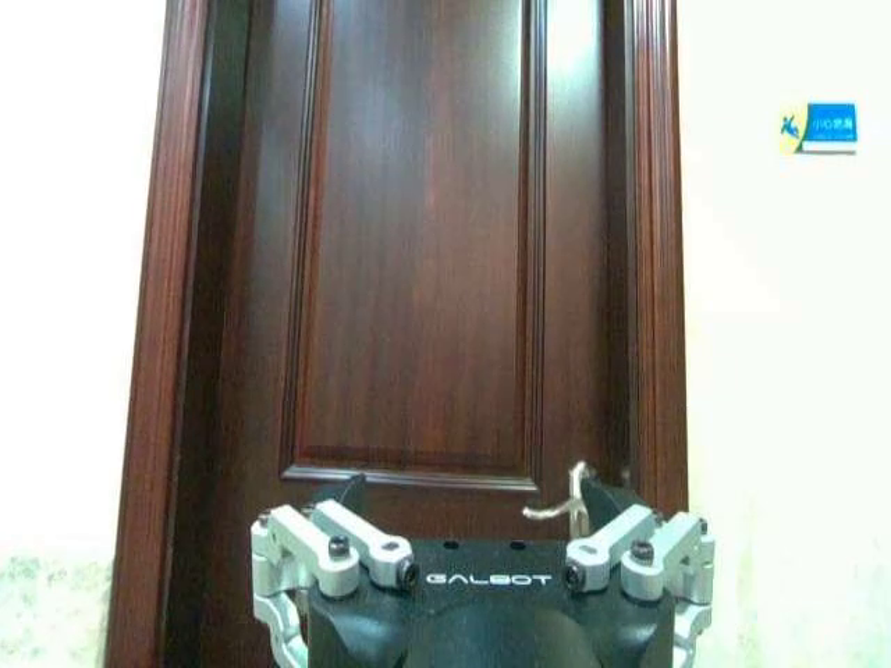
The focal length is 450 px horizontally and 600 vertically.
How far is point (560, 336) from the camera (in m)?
0.768
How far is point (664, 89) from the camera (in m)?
0.690
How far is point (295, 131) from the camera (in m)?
0.821
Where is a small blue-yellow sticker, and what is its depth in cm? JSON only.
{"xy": [817, 125], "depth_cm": 69.1}
